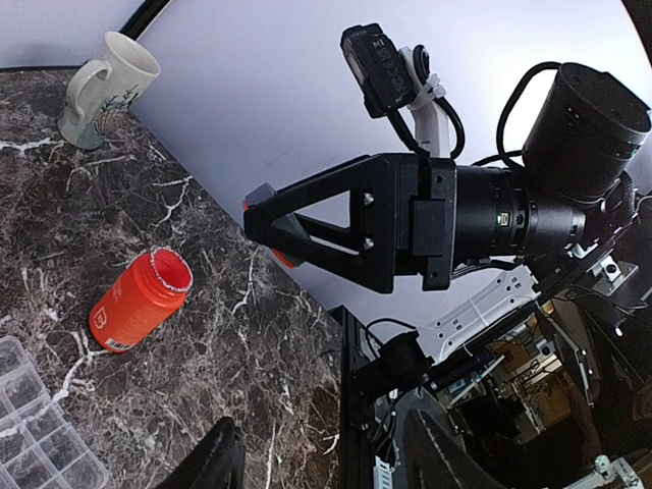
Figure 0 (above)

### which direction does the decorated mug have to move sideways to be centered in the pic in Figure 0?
Right

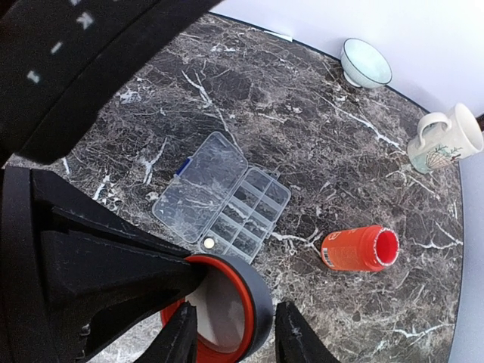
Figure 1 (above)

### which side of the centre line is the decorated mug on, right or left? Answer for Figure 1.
Right

